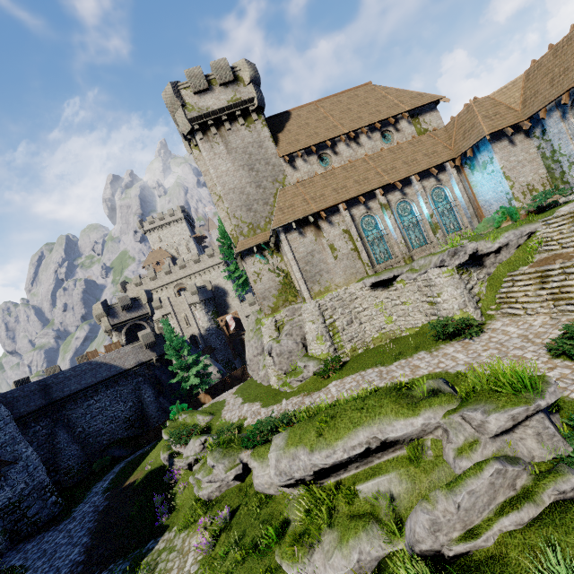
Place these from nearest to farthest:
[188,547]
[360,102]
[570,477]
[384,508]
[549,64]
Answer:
1. [570,477]
2. [384,508]
3. [188,547]
4. [549,64]
5. [360,102]

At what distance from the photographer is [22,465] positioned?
72.6ft

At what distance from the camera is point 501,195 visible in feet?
65.0

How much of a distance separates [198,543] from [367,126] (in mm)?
29535

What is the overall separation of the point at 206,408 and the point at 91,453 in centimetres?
1629

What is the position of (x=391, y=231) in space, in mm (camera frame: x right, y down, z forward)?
(7725, -4078, 21219)

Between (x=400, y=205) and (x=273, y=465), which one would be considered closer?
(x=273, y=465)

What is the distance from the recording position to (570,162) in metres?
17.8

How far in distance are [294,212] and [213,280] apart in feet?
134

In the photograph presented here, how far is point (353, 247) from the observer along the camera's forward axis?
68.8ft

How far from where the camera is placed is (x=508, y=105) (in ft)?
65.5

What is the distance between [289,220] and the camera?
2027 cm

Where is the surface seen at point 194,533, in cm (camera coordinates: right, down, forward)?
(-414, 1098, 1280)

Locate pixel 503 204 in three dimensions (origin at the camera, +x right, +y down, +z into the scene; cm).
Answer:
(1505, -576, 1994)

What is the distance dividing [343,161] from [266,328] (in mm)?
15442

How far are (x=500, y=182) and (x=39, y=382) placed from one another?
43.5 metres

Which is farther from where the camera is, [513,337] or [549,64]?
[549,64]

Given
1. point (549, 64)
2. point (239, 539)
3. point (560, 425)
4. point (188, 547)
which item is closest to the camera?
point (560, 425)

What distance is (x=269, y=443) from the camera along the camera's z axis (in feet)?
43.8

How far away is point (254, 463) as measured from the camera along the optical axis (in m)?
12.9

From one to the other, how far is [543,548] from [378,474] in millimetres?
4736

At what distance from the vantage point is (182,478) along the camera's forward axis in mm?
17844

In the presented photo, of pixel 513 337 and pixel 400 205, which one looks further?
pixel 400 205
